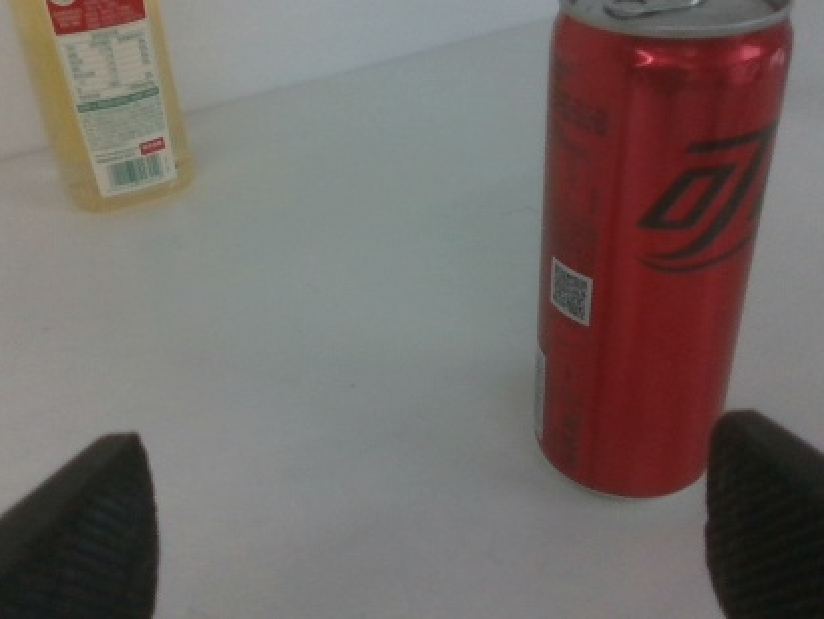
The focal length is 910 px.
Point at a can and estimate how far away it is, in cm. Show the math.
Location: (648, 220)
Opposite edges: (542, 207), (754, 245)
Span in the image = sqrt((754 - 542)^2 + (245 - 207)^2) = 215 px
Actual span: about 5.3 cm
Distance from the camera = focal length * actual span / span in the image = 910 * 5.3 / 215 = 22.4 cm
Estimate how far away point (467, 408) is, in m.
0.311
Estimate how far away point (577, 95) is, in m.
0.212
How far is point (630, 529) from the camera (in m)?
0.265
